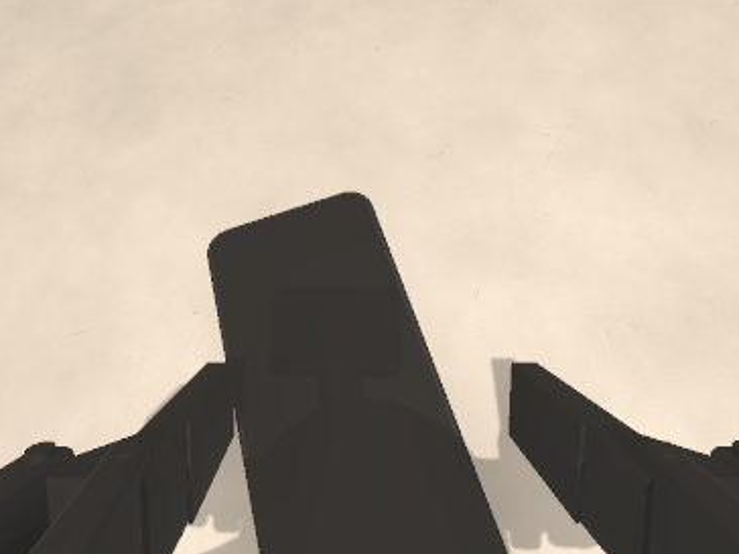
**The phone @ (350, 437) is how far from the spot at pixel (419, 118)? In metres, please. No need to be exact.**
roughly 0.13 meters

**The spot at pixel (563, 5) is how far from the camera? In metres, please. No need to be exact.**
About 0.20 meters from the camera.

**What's the distance to the phone @ (350, 437) from the camera position? In metres, please. No need to be exact.**
The depth is 0.13 meters.

**When you look at this picture and think about how far things are from the camera, which would you say is nearer, the spot at pixel (319, 384) or the spot at pixel (559, 96)?**
It's the spot at pixel (319, 384).

**Is the spot at pixel (419, 118) or is the spot at pixel (236, 372) the farther one from the camera?**
Probably the spot at pixel (419, 118).

**how much further is the spot at pixel (575, 147) than the spot at pixel (502, 439) from the cam
In metres, please. No need to be exact.**
My estimate is 0.04 meters.

**The spot at pixel (563, 5) is how far from the spot at pixel (575, 147)? In metres, please. No need to be exact.**
Close to 0.09 meters.

